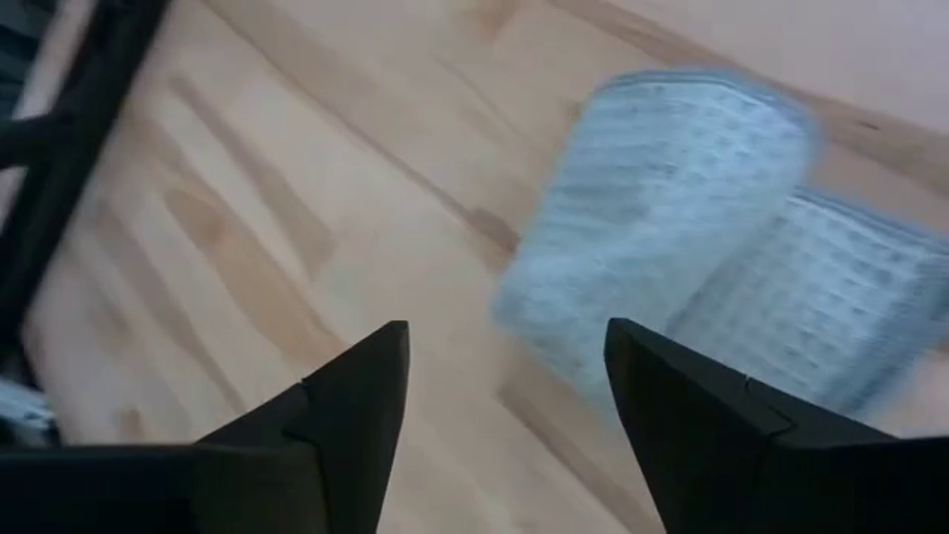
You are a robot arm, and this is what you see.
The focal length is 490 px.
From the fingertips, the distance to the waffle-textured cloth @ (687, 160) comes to 72 mm.
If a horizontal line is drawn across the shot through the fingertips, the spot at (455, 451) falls below it.
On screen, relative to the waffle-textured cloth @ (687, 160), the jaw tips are lower.
